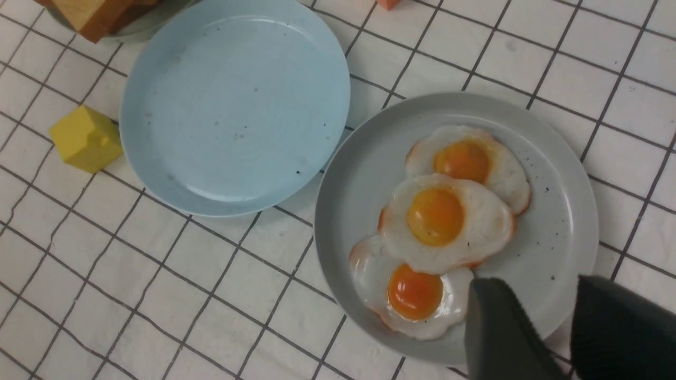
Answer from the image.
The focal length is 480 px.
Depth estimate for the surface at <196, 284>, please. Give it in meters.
About 0.362 m.

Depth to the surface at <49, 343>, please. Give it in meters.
About 0.371 m.

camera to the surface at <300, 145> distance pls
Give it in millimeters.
About 372 mm.

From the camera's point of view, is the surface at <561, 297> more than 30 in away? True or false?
False.

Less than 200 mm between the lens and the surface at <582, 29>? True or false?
False.

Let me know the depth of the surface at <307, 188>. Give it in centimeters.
About 36.3 cm.

